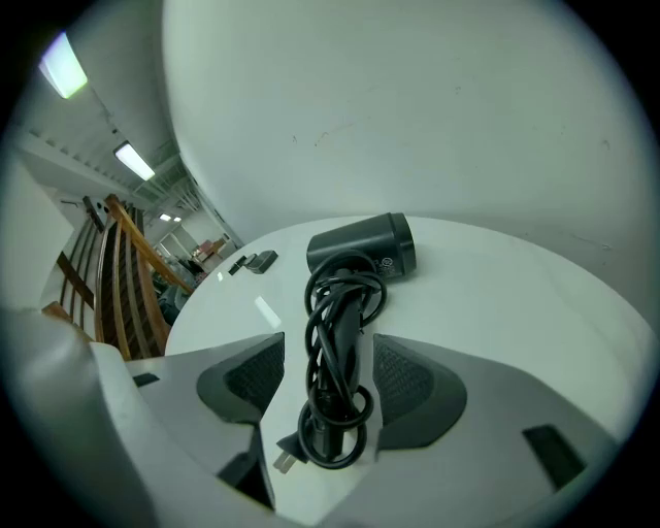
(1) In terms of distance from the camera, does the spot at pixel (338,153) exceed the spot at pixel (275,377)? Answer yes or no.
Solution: yes
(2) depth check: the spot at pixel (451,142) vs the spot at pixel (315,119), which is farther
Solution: spot at pixel (315,119)
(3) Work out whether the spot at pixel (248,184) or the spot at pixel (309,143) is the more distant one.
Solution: spot at pixel (248,184)
